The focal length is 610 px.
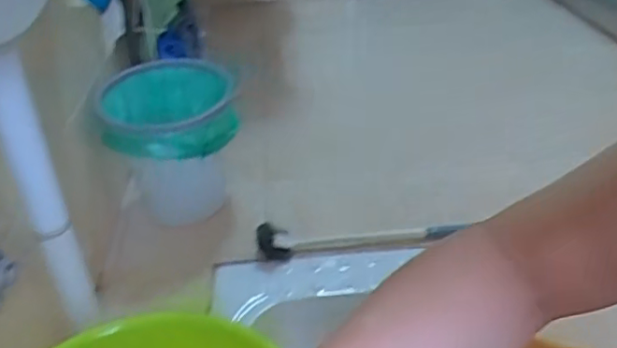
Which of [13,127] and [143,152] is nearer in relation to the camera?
[13,127]

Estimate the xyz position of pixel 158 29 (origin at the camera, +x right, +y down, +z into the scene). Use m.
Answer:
(-0.335, -0.322, 1.366)

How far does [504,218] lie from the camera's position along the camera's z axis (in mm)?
360

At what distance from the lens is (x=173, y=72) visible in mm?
1243

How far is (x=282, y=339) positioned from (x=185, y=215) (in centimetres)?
33.1

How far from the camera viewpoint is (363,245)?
119.9cm

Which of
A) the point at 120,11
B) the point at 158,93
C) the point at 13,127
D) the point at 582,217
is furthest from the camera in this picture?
the point at 158,93

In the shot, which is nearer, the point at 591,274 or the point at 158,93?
the point at 591,274

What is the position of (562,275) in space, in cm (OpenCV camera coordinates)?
(13.3, 5.3, 32.1)

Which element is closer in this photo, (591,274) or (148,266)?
(591,274)

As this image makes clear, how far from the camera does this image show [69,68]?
1.029m

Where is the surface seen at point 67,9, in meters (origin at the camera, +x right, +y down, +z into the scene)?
(-0.368, -0.251, 0.937)

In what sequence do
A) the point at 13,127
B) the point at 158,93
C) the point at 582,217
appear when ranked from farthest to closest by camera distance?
the point at 158,93
the point at 13,127
the point at 582,217

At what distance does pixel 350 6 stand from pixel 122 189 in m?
1.226

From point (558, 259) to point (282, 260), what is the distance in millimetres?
907

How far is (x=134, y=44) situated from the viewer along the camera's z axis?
1.407 meters

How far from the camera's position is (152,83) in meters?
1.243

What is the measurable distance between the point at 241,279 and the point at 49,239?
40.9 centimetres

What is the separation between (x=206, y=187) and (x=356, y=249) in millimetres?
327

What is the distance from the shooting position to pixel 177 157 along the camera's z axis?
1.147 metres

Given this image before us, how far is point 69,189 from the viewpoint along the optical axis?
3.904ft

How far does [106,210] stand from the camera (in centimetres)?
124.2

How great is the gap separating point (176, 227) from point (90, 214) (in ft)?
0.575
